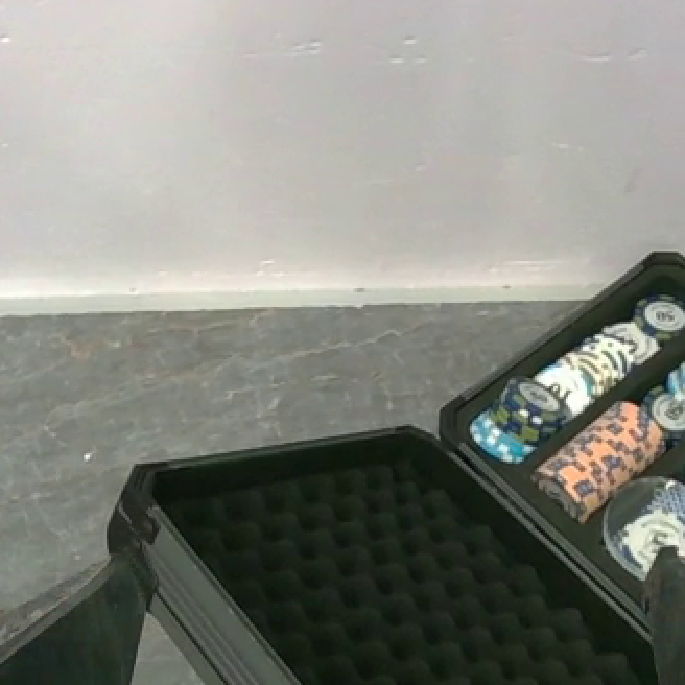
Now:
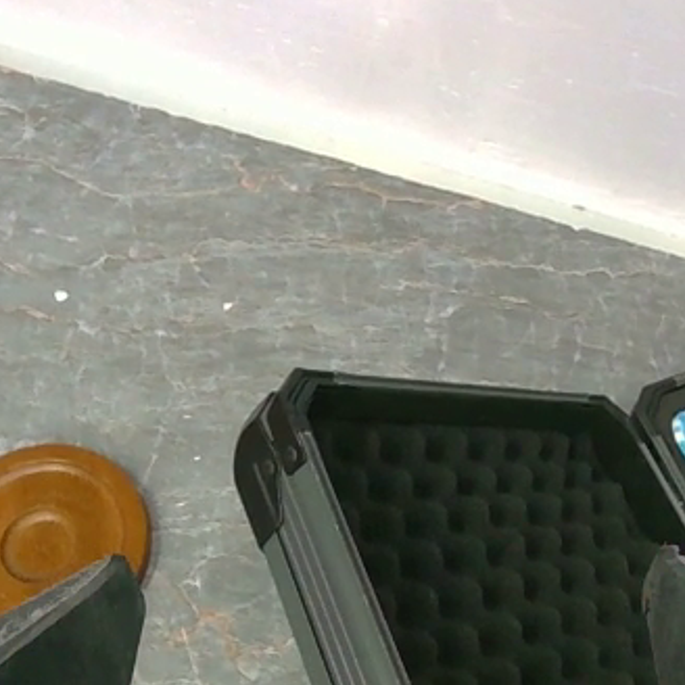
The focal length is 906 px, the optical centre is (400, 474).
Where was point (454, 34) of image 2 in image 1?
[206, 186]
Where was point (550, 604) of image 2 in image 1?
[403, 593]
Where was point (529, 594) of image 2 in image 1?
[383, 589]
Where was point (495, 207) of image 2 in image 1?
[289, 310]
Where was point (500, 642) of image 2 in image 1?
[365, 628]
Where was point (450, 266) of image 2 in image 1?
[265, 367]
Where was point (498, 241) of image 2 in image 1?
[298, 335]
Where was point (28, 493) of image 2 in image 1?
out of view
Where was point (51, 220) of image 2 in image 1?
out of view
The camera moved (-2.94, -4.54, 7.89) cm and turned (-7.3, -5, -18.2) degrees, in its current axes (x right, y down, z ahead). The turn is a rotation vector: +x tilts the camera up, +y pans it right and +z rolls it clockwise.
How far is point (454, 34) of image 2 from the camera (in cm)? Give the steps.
Same point in image 1: (206, 186)
Lens distortion: small
Without the rotation = (206, 186) rotated by (7.3, 5, 18.2) degrees = (400, 22)
Parallax in x = 400 - 454 = -54 px
Pixels from centre = 400 - 400 = 0 px
Depth = (focal length * move right - pixels from centre * move ahead) / parallax = (906 * (-2.94) - 0 * 7.89) / (-54) = (-2663.64 - 0) / (-54) = -2663.64 / (-54) = 49.3 cm
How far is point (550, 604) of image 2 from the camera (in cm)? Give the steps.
Same point in image 1: (403, 593)
Lens distortion: small
Without the rotation = (403, 593) rotated by (7.3, 5, 18.2) degrees = (462, 486)
Parallax in y = 486 - 604 = -118 px
Pixels from centre = 486 - 474 = 12 px
Depth = (focal length * move down - pixels from centre * move ahead) / parallax = (906 * (-4.54) - 12 * 7.89) / (-118) = (-4113.24 - 94.68) / (-118) = -4207.92 / (-118) = 35.7 cm
